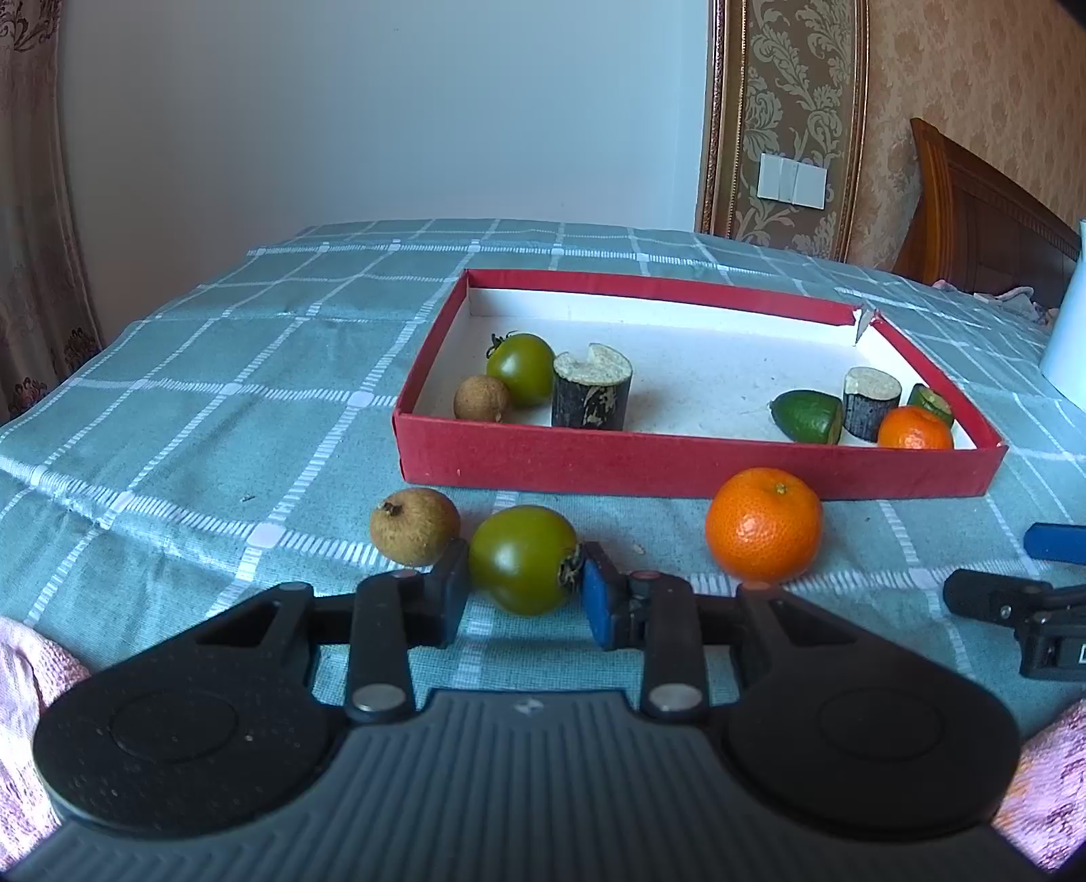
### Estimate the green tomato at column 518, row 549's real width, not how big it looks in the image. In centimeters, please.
2.8

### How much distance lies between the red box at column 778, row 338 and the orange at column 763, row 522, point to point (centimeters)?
24.0

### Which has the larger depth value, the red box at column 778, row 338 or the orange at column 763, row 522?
red box

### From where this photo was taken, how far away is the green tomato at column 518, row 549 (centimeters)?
13.3

